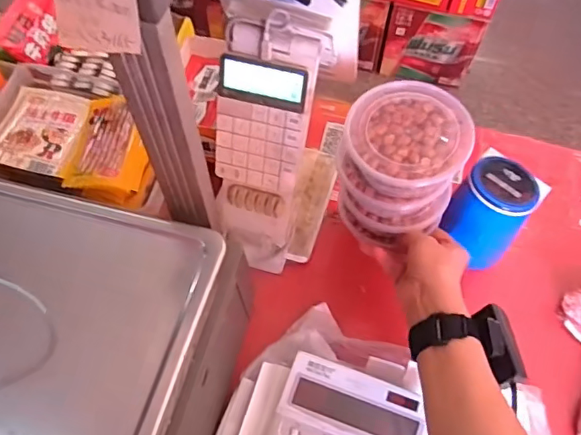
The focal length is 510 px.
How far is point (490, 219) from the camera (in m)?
0.532
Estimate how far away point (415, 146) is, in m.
0.446
